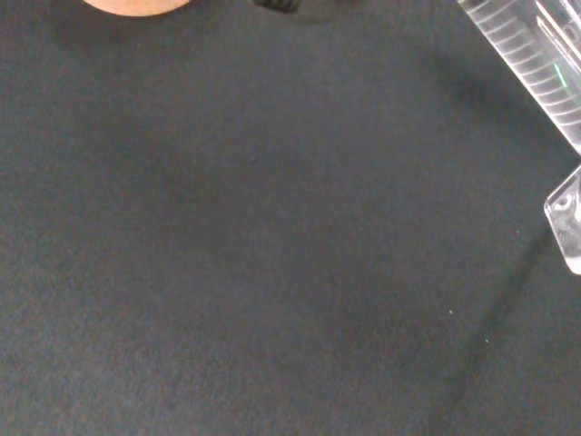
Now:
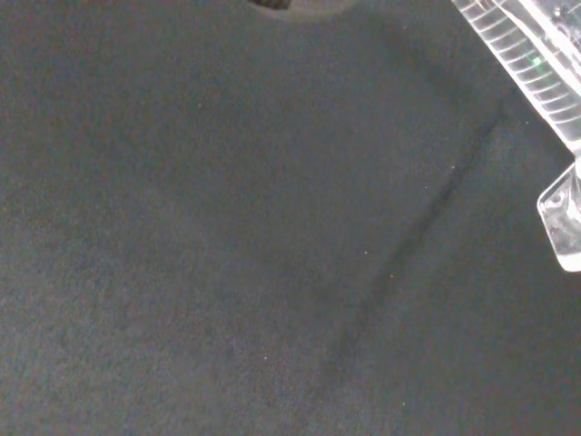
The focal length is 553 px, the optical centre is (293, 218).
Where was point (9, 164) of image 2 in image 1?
[61, 232]
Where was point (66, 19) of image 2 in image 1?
[120, 87]
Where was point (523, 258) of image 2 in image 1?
out of view
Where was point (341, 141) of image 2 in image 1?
[410, 186]
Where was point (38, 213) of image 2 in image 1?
[88, 281]
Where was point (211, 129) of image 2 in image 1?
[265, 183]
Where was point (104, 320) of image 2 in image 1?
[154, 399]
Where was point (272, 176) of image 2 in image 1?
[334, 229]
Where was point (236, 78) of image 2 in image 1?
[290, 129]
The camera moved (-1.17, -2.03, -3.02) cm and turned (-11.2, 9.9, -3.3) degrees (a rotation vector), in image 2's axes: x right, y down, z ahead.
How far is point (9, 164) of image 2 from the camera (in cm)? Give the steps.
In image 1: (61, 232)
Lens distortion: small
With the camera's turn undone = (61, 232) rotated by (11.2, -9.9, 3.3) degrees = (-64, 101)
Disparity in x = -64 - 9 = -73 px
Pixels from centre = -64 - 293 = -357 px
Depth = (focal length × move right - pixels from centre × move ahead) / disparity = (553 × (-1.17) - (-357) × (-3.02)) / (-73) = (-647.01 - 1078.14) / (-73) = -1725.15 / (-73) = 23.6 cm
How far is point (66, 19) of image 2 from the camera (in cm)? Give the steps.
In image 1: (120, 87)
Lens distortion: small
With the camera's turn undone = (120, 87) rotated by (11.2, -9.9, 3.3) degrees = (2, -65)
Disparity in y = -65 - 19 = -84 px
Pixels from centre = -65 - 218 = -283 px
Depth = (focal length × move down - pixels from centre × move ahead) / disparity = (553 × (-2.03) - (-283) × (-3.02)) / (-84) = (-1122.59 - 854.66) / (-84) = -1977.25 / (-84) = 23.5 cm
